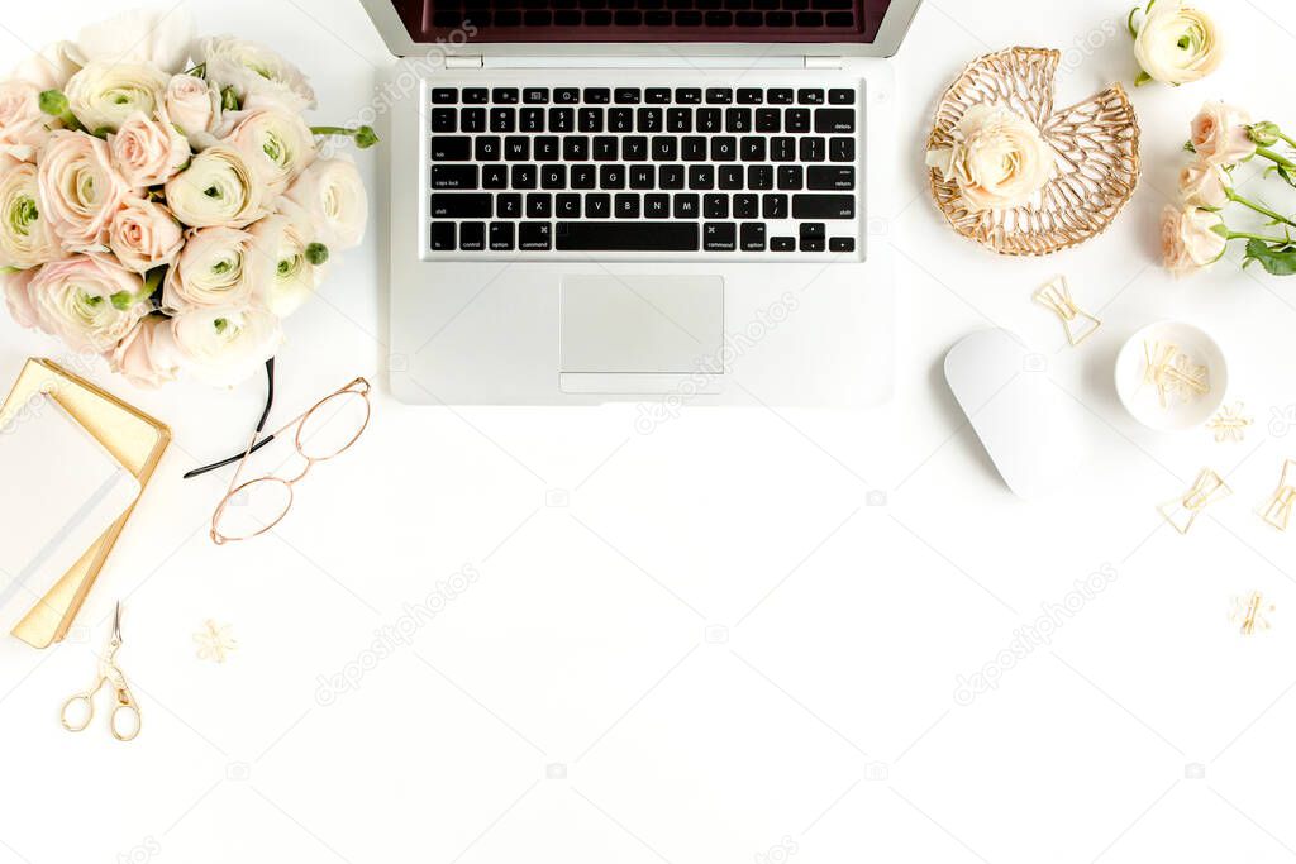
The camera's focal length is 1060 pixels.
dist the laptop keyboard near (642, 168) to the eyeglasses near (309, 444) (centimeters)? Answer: My estimate is 28.2 centimeters.
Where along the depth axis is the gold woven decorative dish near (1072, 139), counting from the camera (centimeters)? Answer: Maybe 69.1 centimeters.
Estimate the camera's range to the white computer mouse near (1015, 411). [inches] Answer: Its depth is about 26.4 inches.
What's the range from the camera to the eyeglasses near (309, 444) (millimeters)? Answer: The eyeglasses near (309, 444) sits about 695 millimeters away.
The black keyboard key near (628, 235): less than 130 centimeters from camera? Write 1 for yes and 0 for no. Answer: 1
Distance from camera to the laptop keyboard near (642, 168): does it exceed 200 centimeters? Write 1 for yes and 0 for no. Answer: 0
